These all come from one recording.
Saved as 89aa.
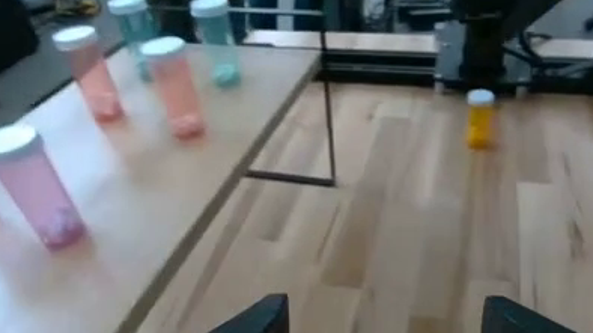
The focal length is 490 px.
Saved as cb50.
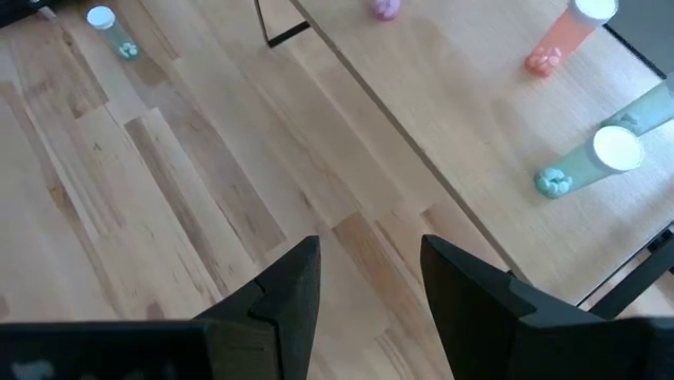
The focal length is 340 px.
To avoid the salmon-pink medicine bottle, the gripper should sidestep left.
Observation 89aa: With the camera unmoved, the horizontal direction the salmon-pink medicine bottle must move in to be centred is right.
